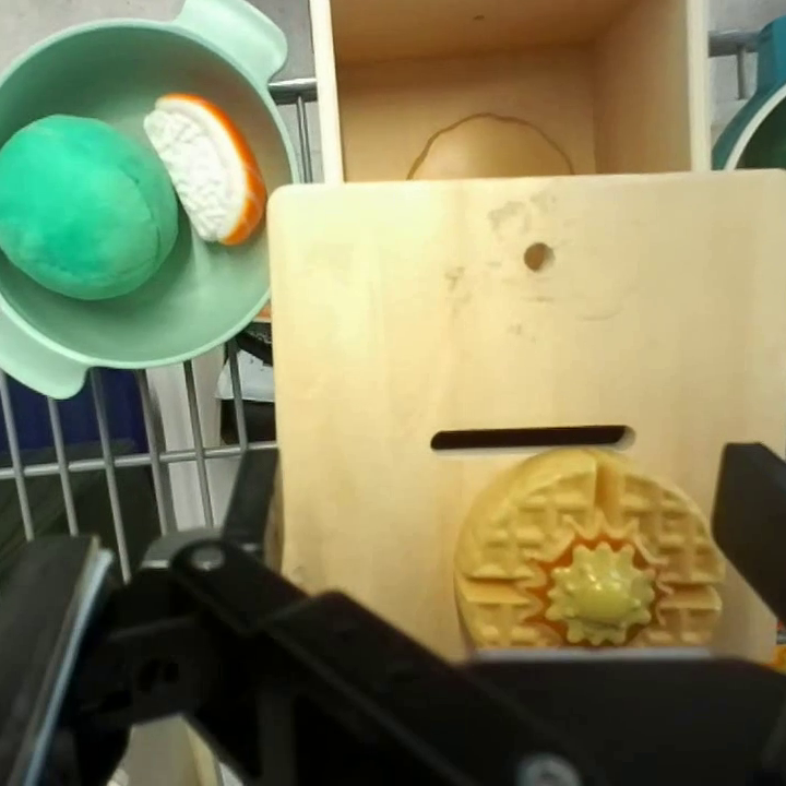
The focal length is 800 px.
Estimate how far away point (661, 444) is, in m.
0.233
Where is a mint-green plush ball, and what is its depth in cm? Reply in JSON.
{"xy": [82, 207], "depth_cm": 26.1}
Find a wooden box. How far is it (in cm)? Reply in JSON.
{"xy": [382, 329], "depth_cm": 22.7}
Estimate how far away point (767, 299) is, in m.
0.227
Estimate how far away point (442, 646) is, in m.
0.243
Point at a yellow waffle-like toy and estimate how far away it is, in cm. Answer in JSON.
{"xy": [513, 546], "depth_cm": 21.7}
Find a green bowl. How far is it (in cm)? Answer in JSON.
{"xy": [197, 295], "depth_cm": 31.2}
